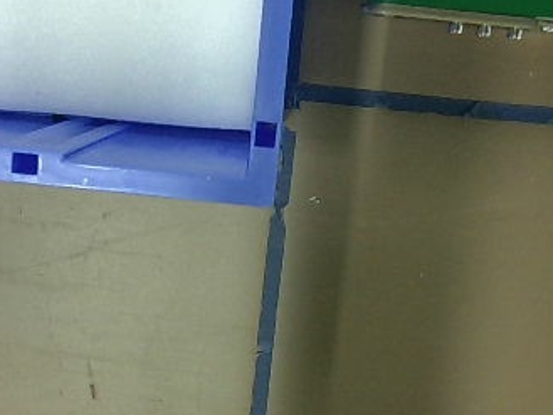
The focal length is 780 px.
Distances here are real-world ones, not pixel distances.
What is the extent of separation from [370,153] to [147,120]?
129mm

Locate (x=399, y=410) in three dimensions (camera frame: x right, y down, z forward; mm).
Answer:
(75, 125, 477)

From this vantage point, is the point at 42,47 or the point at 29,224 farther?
the point at 29,224

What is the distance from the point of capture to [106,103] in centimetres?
40.8

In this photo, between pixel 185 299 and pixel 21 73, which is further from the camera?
pixel 185 299

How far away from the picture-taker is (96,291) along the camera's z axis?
1.533 feet

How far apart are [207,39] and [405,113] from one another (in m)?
0.12

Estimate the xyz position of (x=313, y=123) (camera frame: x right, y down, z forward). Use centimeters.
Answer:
(2.1, -4.8, 44.5)

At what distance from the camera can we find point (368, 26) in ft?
1.42

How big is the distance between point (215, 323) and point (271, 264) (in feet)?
0.16

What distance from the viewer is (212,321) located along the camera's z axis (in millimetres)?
469

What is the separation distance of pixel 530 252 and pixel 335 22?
17.6 centimetres

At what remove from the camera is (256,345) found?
47.1 cm

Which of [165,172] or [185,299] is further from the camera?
[185,299]

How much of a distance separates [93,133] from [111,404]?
0.620 ft

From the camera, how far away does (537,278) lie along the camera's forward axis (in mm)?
459

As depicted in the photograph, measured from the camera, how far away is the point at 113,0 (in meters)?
0.40

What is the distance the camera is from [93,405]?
18.95 inches

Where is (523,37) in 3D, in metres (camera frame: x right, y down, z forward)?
(0.138, -0.095, 0.433)

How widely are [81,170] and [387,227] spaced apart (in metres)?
0.20

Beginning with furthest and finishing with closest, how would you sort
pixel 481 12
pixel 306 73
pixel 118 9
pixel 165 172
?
pixel 306 73 > pixel 118 9 > pixel 481 12 > pixel 165 172

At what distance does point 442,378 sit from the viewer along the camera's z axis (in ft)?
1.55

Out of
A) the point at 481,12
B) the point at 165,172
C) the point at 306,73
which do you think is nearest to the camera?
the point at 165,172
